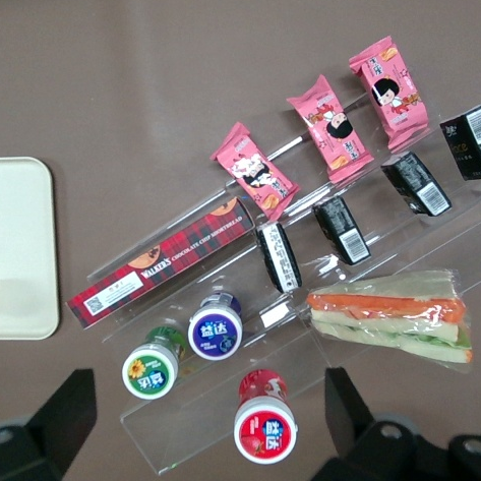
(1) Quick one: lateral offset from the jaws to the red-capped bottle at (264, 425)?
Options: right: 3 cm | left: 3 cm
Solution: right: 3 cm
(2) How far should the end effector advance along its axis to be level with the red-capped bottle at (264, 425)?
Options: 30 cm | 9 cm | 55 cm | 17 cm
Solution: 17 cm
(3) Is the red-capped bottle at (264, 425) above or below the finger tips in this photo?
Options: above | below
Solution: below
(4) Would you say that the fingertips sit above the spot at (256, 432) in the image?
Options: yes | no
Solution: yes
